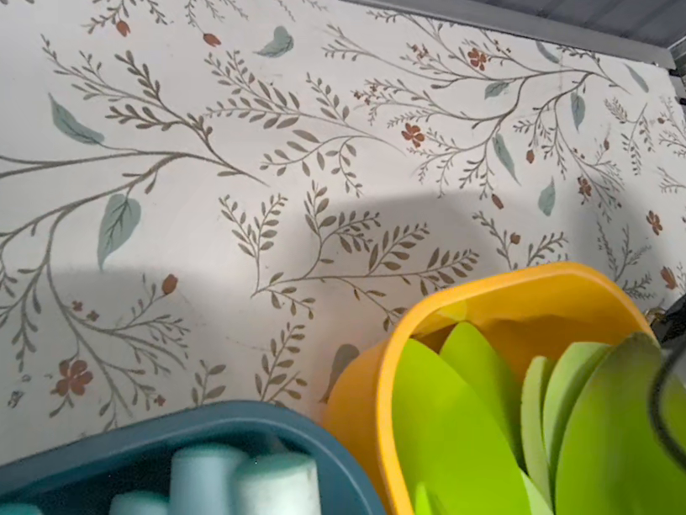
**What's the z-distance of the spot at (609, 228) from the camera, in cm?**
40.1 cm

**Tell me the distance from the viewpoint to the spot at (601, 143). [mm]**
430 mm

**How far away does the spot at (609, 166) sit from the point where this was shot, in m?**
0.426 m

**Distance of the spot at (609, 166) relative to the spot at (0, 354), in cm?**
40.1 cm

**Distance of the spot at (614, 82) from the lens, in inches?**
18.4 in

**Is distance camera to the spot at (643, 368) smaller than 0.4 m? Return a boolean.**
true

